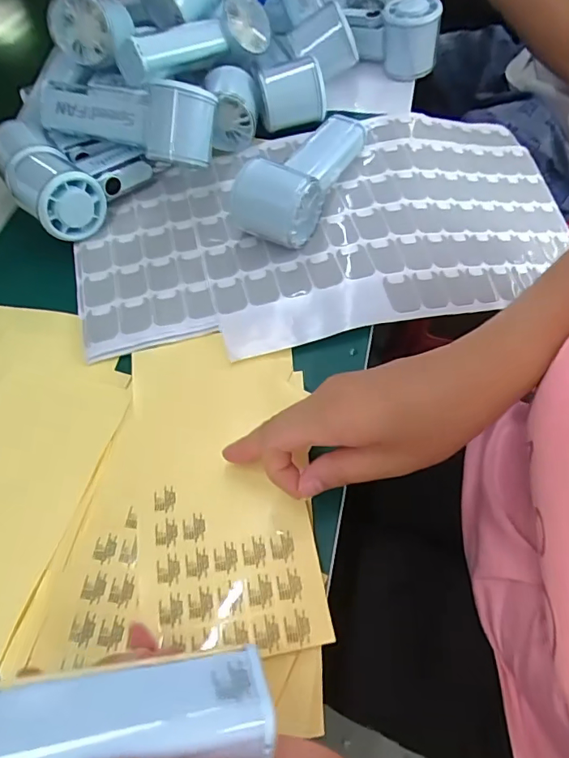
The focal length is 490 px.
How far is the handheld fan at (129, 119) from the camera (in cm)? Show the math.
Edges: (40, 106), (213, 126)
Actual size ≈ 15.3 cm
Size in pixels = √((213 - 40)² + (126 - 106)²) = 174 px
Distance from the camera = focal length · actual size / size in pixels = 490 · 15.3 / 174 = 43.1 cm
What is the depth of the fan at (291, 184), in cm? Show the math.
Edges: (338, 115), (264, 240)
Actual size ≈ 12.4 cm
Size in pixels = √((338 - 264)² + (240 - 115)²) = 145 px
Distance from the camera = focal length · actual size / size in pixels = 490 · 12.4 / 145 = 41.9 cm
